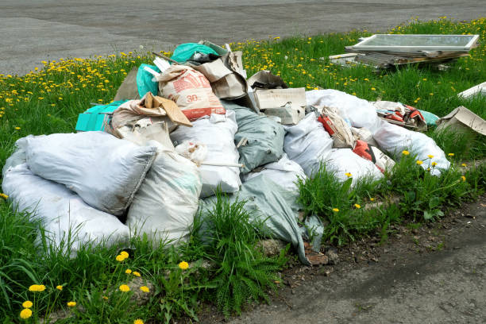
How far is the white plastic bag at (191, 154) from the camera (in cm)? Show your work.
Edge pixels: (176, 145), (203, 161)
True size ≈ 19.7 cm
Apparent size = √((203 - 176)² + (161 - 145)²) = 31 px
Focal length ≈ 470 px
Distance = focal length · true size / apparent size = 470 · 19.7 / 31 = 298.7 cm
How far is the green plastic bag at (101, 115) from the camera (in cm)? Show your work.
Edge pixels: (75, 130), (128, 100)
True size ≈ 44.7 cm
Apparent size = √((128 - 75)² + (130 - 100)²) = 61 px
Distance = focal length · true size / apparent size = 470 · 44.7 / 61 = 344.4 cm
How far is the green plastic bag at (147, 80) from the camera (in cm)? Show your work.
Edge pixels: (142, 63), (141, 97)
True size ≈ 27.5 cm
Apparent size = √((142 - 141)² + (97 - 63)²) = 34 px
Distance = focal length · true size / apparent size = 470 · 27.5 / 34 = 380.1 cm
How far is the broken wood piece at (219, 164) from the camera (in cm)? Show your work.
Edge pixels: (200, 163), (243, 165)
True size ≈ 26.5 cm
Apparent size = √((243 - 200)² + (165 - 163)²) = 43 px
Distance = focal length · true size / apparent size = 470 · 26.5 / 43 = 289.7 cm
